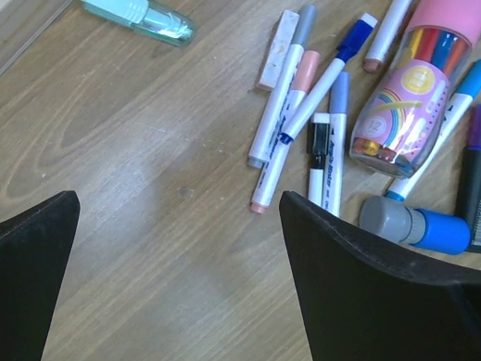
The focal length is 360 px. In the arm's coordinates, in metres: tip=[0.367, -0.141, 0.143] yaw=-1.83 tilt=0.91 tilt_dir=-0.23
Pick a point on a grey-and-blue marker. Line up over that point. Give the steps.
Grey-and-blue marker: at (413, 224)
Going straight down, the gripper lands at: (191, 183)
Offset right in the picture: about 0.152 m
Offset up in the picture: about -0.027 m
Picture right, in the arm's axes = (cos(yaw), sin(yaw)) = (cos(-1.83), sin(-1.83)) = (-0.256, -0.967)
Picture up, in the arm's axes = (-sin(yaw), cos(yaw)) = (0.967, -0.256)
Move = offset right * picture right + offset up * picture up = 0.152 * (-0.256, -0.967) + (-0.027) * (0.967, -0.256) = (-0.065, -0.140) m
Target = tip + move = (0.367, -0.141) + (-0.065, -0.140) = (0.302, -0.281) m
Distance to move = sqrt((-0.065)^2 + (-0.140)^2) = 0.154 m
Lined up before the move (within 0.02 m)? 0.154 >= 0.02, so no
